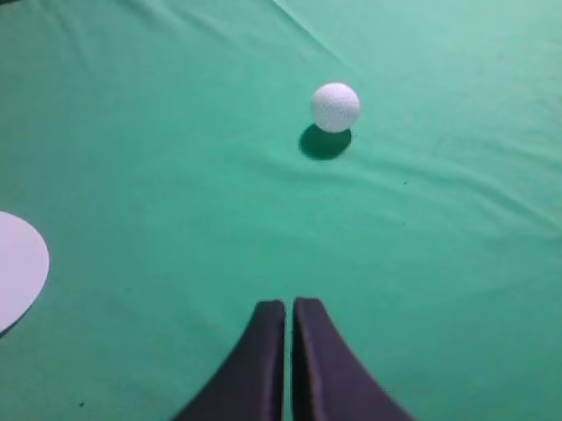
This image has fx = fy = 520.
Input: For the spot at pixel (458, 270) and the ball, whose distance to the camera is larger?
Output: The ball is further.
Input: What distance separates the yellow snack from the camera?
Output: I can't spot any yellow snack.
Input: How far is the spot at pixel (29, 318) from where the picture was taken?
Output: Close to 12.6 inches.
